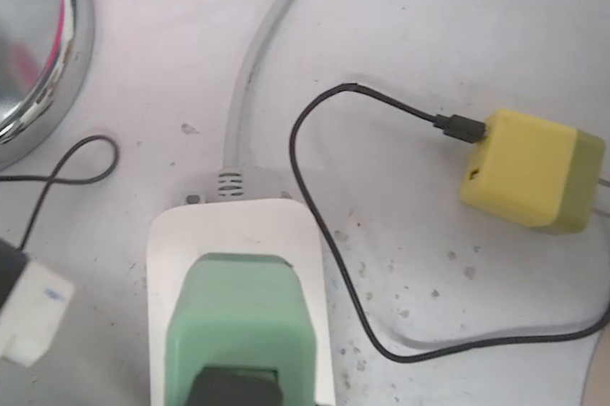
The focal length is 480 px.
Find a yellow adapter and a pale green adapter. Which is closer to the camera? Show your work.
Yellow adapter: pixel (534, 167), depth: about 20.4 cm
Pale green adapter: pixel (242, 322), depth: about 8.0 cm
Comparison: 8.0 < 20.4
Closer to the camera: pale green adapter
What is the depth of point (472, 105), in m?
0.238
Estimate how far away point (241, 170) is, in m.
0.239
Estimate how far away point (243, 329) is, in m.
0.080
